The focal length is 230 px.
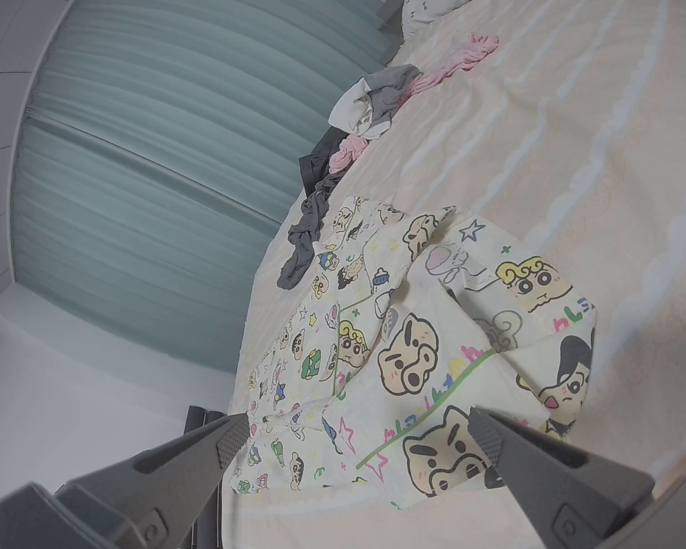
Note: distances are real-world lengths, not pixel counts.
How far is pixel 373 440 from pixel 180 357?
8.396 ft

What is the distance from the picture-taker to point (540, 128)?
0.498 ft

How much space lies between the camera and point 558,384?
79mm

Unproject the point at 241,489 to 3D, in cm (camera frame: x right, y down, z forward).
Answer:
(-19.6, 39.1, 31.0)

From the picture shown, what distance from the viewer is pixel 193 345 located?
1.96 meters

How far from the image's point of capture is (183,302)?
1.77 meters

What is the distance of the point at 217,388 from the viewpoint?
1.99 meters

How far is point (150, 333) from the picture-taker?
177.6 centimetres

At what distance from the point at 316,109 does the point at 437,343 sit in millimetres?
1654

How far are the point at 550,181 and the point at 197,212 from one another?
1.82m

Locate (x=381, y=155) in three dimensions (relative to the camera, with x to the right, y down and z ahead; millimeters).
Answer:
(77, -245, 456)

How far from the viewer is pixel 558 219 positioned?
11.8 centimetres

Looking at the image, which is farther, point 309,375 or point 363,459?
point 309,375

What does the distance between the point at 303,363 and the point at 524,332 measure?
0.31 m

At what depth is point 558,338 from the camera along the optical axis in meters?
0.09

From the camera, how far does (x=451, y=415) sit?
9.8 cm

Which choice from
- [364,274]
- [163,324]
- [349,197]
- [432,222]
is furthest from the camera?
[163,324]

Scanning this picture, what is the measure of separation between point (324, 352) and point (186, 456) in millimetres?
272

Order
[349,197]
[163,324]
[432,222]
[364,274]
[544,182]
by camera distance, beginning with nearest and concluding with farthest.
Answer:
[544,182] < [432,222] < [364,274] < [349,197] < [163,324]

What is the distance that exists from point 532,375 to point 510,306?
0.145 feet

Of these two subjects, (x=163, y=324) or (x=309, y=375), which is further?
(x=163, y=324)

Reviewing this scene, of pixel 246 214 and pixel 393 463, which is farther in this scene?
pixel 246 214

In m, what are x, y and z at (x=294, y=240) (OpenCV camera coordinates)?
(-0.128, -0.090, 0.617)
